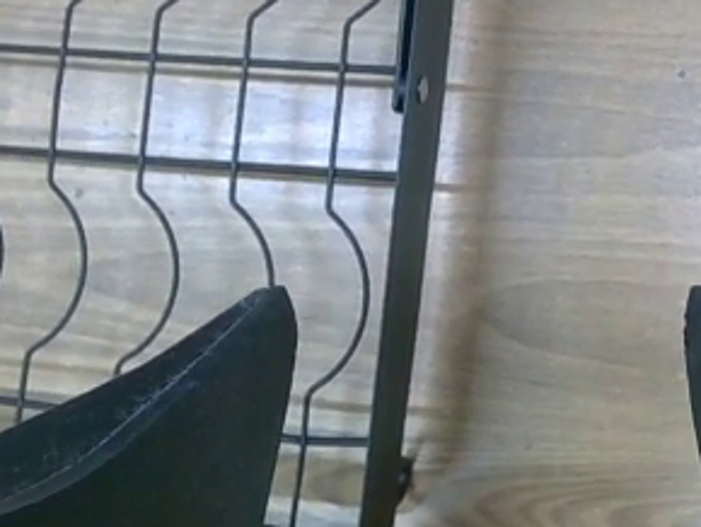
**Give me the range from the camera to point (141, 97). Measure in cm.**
37.8

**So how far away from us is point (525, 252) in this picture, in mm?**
332

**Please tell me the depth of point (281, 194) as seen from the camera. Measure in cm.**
36.1

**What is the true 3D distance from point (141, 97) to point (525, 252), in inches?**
6.3

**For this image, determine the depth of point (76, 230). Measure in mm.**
388

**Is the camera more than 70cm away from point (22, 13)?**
no

